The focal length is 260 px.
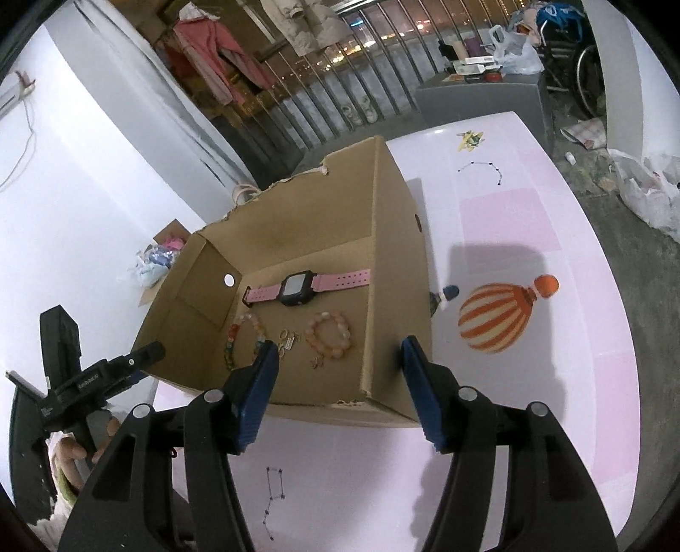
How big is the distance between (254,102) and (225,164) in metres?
1.122

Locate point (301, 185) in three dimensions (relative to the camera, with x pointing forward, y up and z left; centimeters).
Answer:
(26.9, 10.5, 4.0)

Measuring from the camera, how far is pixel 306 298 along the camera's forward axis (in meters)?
0.292

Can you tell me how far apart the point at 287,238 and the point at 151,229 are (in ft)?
4.874

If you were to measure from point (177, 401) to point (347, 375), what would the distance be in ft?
0.994

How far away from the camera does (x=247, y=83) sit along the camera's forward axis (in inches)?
58.09

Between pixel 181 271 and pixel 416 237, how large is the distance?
0.982 feet

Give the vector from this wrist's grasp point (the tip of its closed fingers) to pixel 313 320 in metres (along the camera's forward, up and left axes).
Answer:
(0.145, -0.004, 0.027)

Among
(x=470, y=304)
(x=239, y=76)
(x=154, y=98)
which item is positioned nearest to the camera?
(x=470, y=304)

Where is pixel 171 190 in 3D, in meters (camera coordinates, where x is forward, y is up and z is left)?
(1.056, 0.460, 0.826)

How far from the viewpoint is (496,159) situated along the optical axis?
0.893 ft

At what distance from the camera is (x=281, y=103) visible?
187.5 centimetres

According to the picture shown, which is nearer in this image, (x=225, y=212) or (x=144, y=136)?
(x=144, y=136)

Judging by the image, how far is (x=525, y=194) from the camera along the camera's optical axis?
0.220m

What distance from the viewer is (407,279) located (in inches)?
6.55

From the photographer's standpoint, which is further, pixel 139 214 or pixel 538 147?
pixel 139 214

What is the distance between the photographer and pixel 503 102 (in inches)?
24.69

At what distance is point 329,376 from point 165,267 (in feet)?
4.335

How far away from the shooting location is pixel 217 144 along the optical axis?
3.893 feet

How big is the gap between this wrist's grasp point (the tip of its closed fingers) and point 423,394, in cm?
5.5

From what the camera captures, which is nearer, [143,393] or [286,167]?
[143,393]

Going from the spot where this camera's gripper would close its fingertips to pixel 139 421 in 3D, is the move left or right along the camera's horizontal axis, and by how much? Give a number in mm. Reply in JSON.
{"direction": "left", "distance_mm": 63}

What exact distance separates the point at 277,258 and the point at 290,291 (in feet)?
0.265

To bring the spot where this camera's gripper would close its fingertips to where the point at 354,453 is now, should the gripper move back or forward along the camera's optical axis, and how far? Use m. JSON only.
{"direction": "forward", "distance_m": 0.045}

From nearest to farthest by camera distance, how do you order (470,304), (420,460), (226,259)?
(420,460) → (470,304) → (226,259)

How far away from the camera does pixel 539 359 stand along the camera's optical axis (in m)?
0.141

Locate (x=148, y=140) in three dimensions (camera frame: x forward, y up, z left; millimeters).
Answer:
(900, 708, 939)
